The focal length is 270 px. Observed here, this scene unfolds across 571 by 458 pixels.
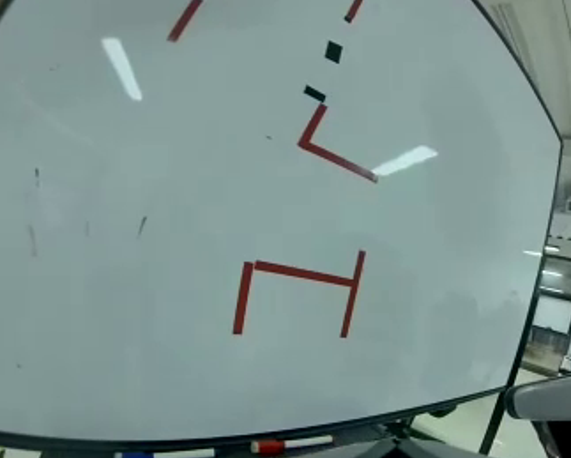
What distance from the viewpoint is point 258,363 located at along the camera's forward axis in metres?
0.302

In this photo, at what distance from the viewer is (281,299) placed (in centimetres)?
31.6

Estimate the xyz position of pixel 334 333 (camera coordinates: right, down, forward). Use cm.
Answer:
(6.0, 13.7, 33.5)

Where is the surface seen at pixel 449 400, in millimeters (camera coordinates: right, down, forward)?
(338, 369, 418)

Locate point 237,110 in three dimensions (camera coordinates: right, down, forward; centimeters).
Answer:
(-5.5, -12.5, 30.6)

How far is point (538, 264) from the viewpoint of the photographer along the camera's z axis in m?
0.553

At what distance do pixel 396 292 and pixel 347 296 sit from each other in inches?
3.51

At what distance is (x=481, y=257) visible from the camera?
44.6cm

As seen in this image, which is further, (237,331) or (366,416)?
(366,416)

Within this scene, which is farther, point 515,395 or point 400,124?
point 400,124

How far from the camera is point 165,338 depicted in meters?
0.274

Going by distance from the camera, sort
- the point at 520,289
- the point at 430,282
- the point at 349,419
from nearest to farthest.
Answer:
the point at 349,419 → the point at 430,282 → the point at 520,289

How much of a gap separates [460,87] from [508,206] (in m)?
0.288

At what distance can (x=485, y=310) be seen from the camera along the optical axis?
454 millimetres

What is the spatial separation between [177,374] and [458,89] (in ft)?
1.986

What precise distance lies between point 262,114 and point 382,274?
255mm

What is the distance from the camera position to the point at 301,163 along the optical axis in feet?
1.076

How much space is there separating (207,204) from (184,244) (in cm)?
4.6

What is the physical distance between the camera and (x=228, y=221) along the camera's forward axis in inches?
11.88

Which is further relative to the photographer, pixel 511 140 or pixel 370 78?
pixel 511 140

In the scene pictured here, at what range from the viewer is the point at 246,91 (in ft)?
1.012

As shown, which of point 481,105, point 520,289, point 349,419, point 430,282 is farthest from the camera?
point 520,289

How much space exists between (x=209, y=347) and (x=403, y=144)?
1.211ft
